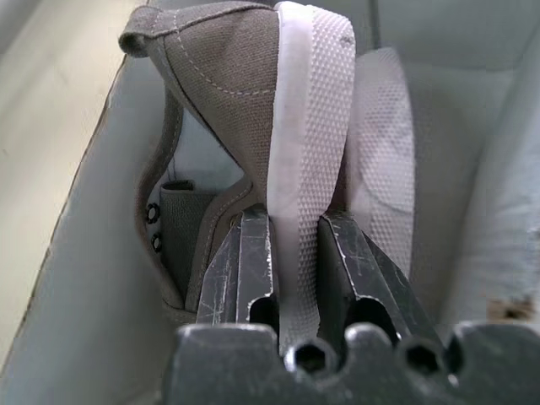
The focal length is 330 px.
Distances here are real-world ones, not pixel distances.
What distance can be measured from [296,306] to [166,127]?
0.098m

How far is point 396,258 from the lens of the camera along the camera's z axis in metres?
0.094

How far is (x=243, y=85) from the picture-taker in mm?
90

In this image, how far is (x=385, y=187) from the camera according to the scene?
0.092 m

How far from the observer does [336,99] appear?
0.285 ft

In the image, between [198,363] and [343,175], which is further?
[343,175]

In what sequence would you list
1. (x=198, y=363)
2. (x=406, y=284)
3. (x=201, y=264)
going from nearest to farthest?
(x=198, y=363)
(x=406, y=284)
(x=201, y=264)

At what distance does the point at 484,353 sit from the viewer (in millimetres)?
49

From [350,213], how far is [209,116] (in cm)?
5.0

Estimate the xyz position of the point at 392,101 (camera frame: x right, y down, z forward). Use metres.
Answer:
(0.038, -0.030, 0.100)

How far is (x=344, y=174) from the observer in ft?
0.307

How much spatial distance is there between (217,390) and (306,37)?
79 mm

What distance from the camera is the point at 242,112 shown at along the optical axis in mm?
91

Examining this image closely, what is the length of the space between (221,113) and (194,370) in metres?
0.070

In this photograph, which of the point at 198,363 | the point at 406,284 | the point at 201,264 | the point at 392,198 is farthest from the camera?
the point at 201,264

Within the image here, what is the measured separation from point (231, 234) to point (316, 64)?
0.156ft

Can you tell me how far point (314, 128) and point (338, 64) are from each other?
0.019 m

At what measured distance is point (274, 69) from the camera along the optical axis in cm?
8.7

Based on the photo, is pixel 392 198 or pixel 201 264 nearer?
pixel 392 198

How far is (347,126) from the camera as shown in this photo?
0.294 feet

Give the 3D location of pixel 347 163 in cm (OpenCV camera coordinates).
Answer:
(2.3, -1.0, 9.4)

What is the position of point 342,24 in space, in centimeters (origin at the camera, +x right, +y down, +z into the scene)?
(2.0, -4.7, 8.9)

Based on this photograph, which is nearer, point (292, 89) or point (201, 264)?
point (292, 89)
